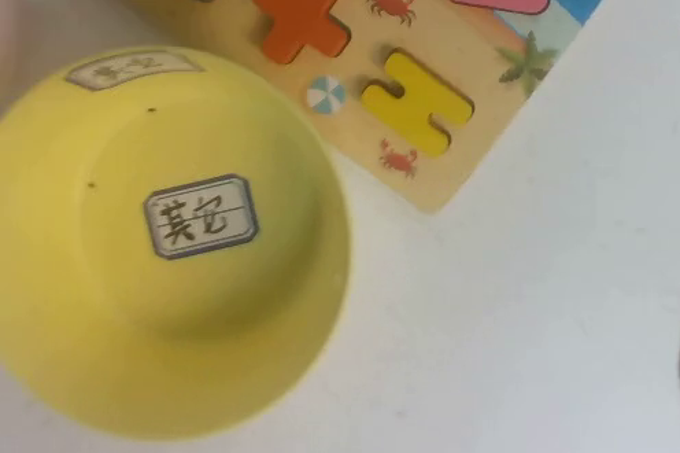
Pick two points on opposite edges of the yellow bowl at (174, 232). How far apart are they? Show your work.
True size ≈ 12.3 cm
Edges: (174, 48), (174, 437)
Apparent size = 437 - 48 = 389 px
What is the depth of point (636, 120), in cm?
29.7
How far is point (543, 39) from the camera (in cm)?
29.4
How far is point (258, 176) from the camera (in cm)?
30.1
